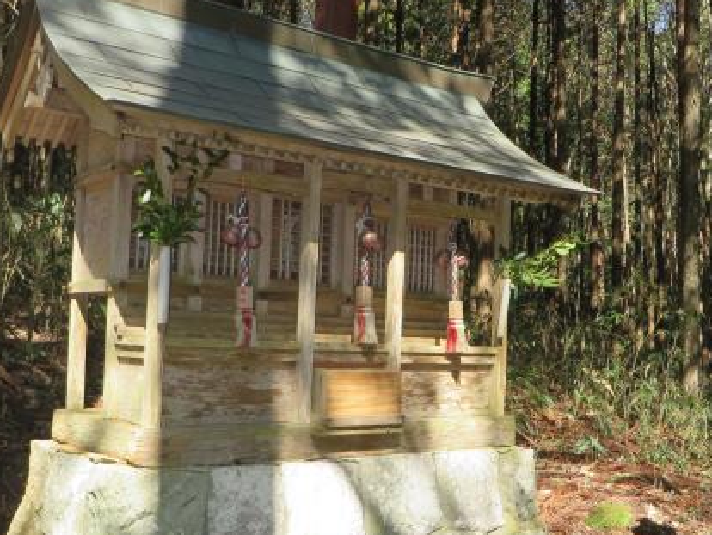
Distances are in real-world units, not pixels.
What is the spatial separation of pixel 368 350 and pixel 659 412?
14.2ft

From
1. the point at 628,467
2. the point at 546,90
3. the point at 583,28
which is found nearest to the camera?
the point at 628,467

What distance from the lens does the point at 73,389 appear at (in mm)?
5250

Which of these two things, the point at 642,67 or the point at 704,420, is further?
the point at 642,67

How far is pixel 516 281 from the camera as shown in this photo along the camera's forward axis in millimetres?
5529

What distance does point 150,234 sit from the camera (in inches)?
159

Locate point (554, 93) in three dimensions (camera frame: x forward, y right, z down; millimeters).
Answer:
(11811, 2944, -2562)

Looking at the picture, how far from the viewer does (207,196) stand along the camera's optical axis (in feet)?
16.9

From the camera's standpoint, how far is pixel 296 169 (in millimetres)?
5988

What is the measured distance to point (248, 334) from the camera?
451 centimetres

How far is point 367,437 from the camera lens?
480 cm

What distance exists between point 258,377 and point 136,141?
1585 millimetres

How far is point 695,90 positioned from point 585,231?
18.8 ft

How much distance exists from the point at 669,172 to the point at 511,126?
5165 mm

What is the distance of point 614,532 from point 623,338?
431 centimetres

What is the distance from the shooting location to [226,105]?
447cm

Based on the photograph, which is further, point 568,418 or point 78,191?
point 568,418

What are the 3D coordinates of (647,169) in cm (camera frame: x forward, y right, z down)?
(1793, 660, -221)

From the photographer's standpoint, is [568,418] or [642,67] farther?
[642,67]

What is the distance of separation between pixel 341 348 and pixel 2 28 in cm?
744

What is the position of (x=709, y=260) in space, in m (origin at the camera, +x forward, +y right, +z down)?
(15.34, 6.90, -0.13)

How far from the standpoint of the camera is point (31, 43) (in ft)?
15.9

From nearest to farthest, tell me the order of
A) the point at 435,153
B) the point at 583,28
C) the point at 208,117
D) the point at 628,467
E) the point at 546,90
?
1. the point at 208,117
2. the point at 435,153
3. the point at 628,467
4. the point at 546,90
5. the point at 583,28
